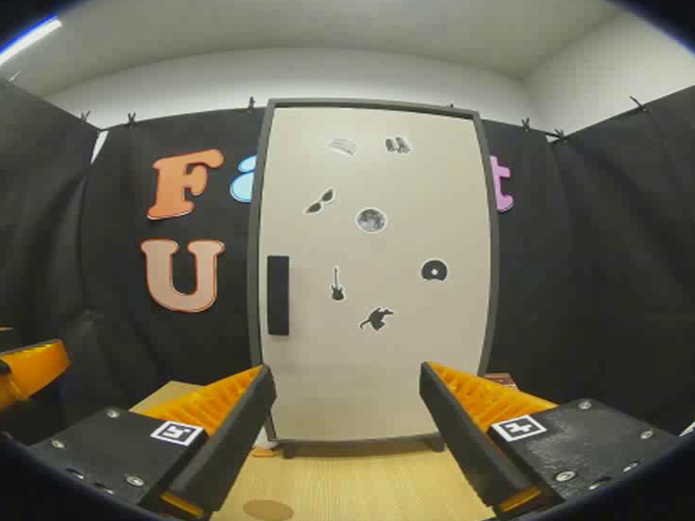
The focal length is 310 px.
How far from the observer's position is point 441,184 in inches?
18.64

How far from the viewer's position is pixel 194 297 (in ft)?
3.008

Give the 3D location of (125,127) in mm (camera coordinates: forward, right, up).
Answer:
(921, -954, 641)

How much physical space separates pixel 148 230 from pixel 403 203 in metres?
0.905

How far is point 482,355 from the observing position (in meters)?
0.480

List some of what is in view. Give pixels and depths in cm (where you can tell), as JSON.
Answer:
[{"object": "tall pale cabinet", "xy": [378, 283], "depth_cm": 46.3}, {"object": "dark vertical handle", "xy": [278, 295], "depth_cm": 43.3}, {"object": "coaster", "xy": [267, 511]}]

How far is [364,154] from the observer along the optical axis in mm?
470

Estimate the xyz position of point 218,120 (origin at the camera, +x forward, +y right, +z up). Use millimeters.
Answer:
(982, -502, 616)

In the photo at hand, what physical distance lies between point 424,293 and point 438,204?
0.164m

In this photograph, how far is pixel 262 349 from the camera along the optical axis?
0.447m

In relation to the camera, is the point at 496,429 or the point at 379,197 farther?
the point at 379,197

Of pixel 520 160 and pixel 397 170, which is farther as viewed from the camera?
pixel 520 160

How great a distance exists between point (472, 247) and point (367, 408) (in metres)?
0.356

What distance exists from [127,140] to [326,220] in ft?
3.610

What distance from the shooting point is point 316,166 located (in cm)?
46.2

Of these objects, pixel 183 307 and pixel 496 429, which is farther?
pixel 183 307

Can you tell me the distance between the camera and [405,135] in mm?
478

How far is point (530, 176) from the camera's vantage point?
1.070 m
